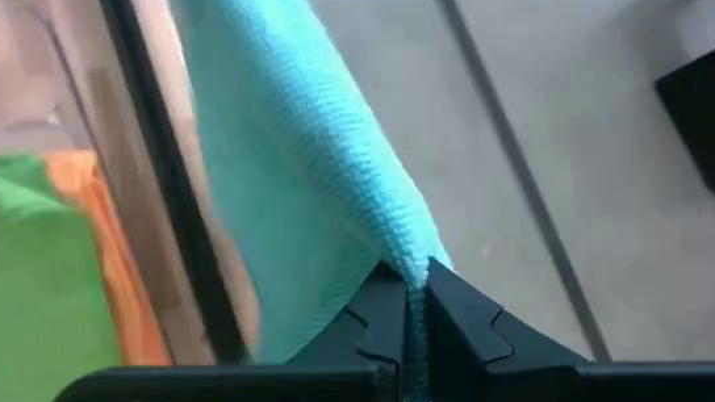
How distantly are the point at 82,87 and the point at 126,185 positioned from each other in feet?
0.24

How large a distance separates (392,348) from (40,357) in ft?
0.69

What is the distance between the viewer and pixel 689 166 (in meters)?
1.81

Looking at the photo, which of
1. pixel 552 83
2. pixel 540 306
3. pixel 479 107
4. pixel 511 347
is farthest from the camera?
pixel 552 83

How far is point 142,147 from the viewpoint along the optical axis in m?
0.29

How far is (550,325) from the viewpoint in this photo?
1.36 meters

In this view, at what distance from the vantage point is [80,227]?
0.722 ft

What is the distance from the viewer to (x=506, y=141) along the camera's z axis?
1.51 m

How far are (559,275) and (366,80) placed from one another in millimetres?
922

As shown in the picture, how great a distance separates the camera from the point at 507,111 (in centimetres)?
154.7

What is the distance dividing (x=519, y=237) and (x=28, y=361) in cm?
140.0

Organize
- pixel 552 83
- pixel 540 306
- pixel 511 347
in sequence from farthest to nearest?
pixel 552 83 → pixel 540 306 → pixel 511 347

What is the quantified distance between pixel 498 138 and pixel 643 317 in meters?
0.85

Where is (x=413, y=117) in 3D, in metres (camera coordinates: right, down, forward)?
(0.184, -0.273, 1.393)

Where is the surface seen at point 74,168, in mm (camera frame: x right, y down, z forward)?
(-151, -17, 234)

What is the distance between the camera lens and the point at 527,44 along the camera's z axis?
1.68m

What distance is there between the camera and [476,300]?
3.12 inches

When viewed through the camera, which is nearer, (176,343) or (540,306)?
(176,343)

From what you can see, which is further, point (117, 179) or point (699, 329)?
point (699, 329)

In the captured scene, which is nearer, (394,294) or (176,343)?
(394,294)

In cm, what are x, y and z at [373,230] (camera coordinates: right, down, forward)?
(0.4, 0.6, 9.3)

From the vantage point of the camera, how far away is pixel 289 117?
103 mm

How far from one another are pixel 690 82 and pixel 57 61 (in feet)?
7.14
